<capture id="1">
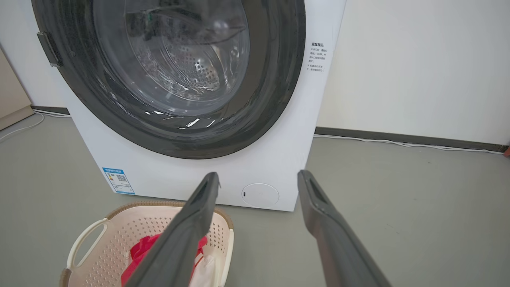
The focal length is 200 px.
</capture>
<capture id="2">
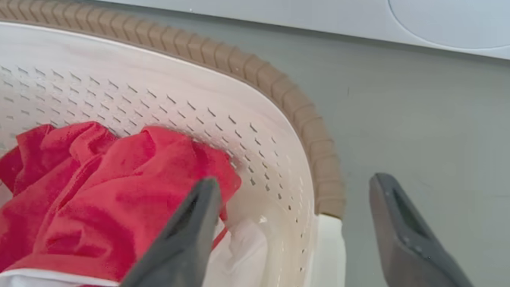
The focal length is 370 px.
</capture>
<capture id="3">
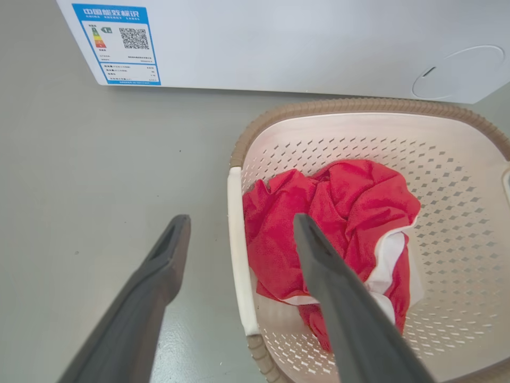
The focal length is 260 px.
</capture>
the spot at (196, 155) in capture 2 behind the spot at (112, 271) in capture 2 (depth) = 1.3 inches
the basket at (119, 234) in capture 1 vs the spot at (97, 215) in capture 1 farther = the spot at (97, 215) in capture 1
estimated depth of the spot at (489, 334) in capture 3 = 9.5 inches
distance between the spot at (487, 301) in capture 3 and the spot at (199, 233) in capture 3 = 12.7 inches
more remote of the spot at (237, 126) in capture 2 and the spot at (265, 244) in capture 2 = the spot at (265, 244) in capture 2
